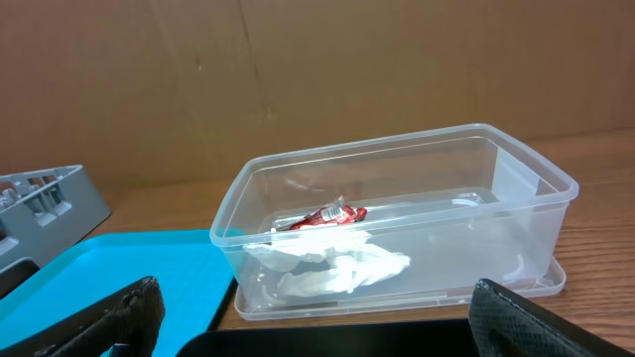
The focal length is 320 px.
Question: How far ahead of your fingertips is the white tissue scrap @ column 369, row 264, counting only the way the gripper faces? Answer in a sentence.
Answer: Along where the gripper points, the separation between its tips and the white tissue scrap @ column 369, row 264 is 0.165 m.

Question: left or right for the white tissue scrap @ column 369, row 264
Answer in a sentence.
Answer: With respect to the fingers, the white tissue scrap @ column 369, row 264 is located on the right.

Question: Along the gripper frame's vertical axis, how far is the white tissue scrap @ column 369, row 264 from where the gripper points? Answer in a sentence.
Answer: The TCP, moving up or down in the gripper's own frame to center on the white tissue scrap @ column 369, row 264, needs to go 0.125 m down.

